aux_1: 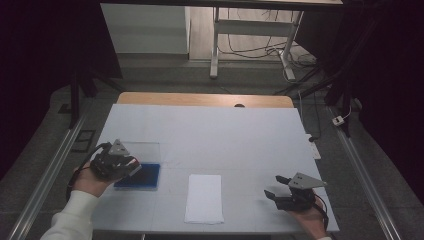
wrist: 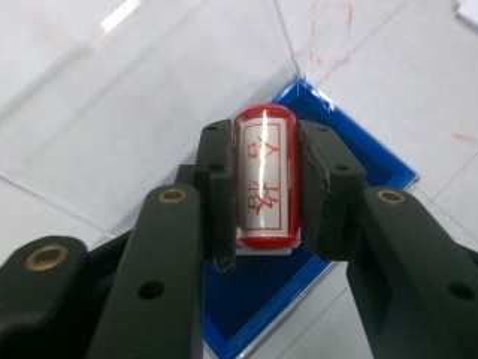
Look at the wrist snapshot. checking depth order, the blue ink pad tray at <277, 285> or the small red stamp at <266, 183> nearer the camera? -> small red stamp
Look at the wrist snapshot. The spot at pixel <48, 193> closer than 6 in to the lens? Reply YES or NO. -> NO
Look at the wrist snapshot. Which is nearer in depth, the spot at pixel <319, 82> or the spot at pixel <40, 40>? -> spot at pixel <319, 82>
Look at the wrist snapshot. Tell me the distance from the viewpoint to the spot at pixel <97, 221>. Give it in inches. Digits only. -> 7.7
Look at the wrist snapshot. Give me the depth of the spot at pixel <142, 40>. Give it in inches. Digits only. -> 8.8
